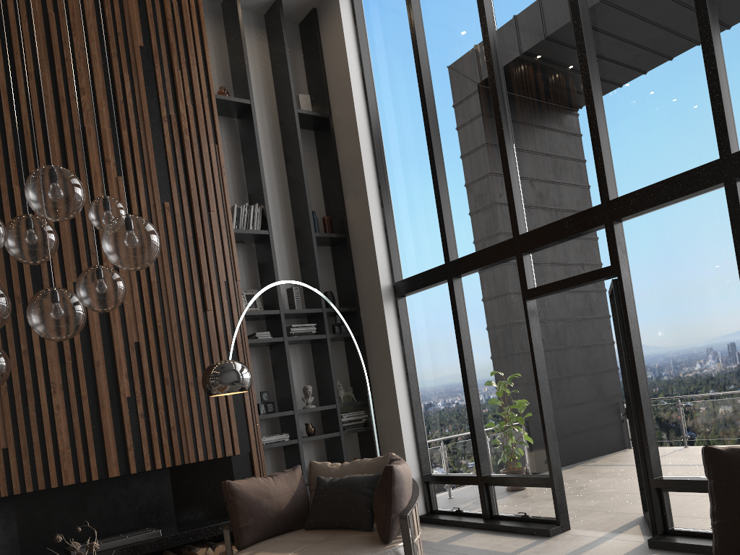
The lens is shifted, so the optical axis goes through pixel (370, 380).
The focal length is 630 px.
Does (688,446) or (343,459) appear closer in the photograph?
(688,446)

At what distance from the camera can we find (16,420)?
4.79 m

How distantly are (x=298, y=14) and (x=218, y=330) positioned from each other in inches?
156

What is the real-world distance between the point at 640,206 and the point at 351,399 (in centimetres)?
374

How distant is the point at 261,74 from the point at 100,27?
1.89 metres

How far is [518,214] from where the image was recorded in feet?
17.5

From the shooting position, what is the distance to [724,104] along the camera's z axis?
13.0 ft

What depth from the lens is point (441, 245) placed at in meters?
6.22

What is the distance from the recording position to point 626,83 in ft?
14.9

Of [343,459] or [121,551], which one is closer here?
[121,551]

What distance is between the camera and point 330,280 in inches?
283

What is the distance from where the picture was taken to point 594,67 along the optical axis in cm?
470

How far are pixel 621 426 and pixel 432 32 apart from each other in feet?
21.3

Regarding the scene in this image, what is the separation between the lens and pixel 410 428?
6.65m

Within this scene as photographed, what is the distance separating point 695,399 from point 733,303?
692 millimetres

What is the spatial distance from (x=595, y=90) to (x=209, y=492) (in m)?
4.60

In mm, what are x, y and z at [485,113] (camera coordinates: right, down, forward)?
(1024, -2376, 5621)

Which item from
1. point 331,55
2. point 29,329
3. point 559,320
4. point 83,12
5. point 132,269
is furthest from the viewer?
point 559,320

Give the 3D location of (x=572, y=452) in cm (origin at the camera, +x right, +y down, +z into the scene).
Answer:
(292, 104, 910)

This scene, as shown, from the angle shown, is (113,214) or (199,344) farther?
(199,344)

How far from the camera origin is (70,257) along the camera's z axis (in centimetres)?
514

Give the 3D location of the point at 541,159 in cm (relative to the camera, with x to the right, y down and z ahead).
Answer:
(141, -182, 519)

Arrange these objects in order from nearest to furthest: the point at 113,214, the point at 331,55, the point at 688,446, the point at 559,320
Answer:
the point at 113,214 → the point at 688,446 → the point at 331,55 → the point at 559,320
